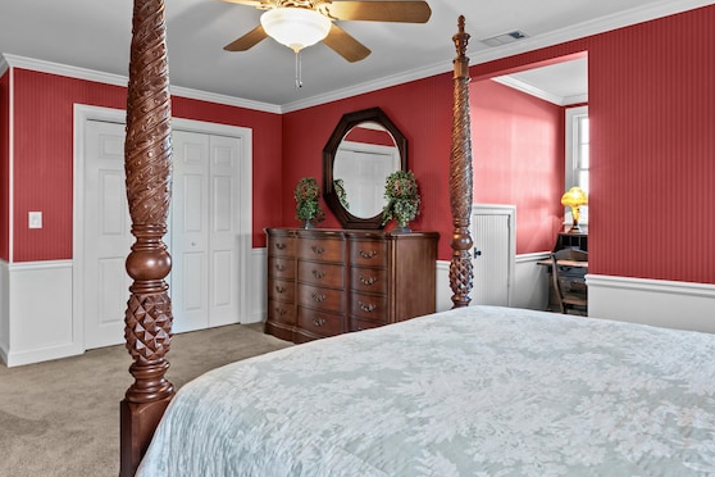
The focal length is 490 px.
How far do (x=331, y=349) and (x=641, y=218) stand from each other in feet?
7.64

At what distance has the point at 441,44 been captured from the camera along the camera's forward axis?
3599 millimetres

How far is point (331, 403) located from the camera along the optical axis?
1.20 m

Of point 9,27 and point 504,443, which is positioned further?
point 9,27

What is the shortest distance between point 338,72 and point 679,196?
2.83m

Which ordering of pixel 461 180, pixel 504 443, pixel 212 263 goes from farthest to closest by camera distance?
pixel 212 263 > pixel 461 180 > pixel 504 443

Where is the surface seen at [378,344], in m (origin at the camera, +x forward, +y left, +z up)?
(1.75, -0.08, -0.37)

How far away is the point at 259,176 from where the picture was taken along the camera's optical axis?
5667 millimetres

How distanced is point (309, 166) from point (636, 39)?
335 cm

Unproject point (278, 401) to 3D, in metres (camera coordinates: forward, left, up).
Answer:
(1.23, 0.19, -0.40)

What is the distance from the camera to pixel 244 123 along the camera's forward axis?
218 inches

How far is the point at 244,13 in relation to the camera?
3.15 meters

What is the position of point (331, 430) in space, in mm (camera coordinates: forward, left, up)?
(1074, 56, -414)

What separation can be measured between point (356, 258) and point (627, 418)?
316 cm

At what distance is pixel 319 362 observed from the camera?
4.98ft

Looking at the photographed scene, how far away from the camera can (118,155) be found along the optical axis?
469 centimetres

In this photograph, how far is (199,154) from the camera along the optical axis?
5.24m

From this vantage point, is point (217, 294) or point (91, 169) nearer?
point (91, 169)

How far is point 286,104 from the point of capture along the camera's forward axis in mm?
5670

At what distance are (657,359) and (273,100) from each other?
478cm

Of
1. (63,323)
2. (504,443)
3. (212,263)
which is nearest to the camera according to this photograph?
(504,443)

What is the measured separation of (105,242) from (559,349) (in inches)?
167

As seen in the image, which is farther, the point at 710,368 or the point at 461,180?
the point at 461,180
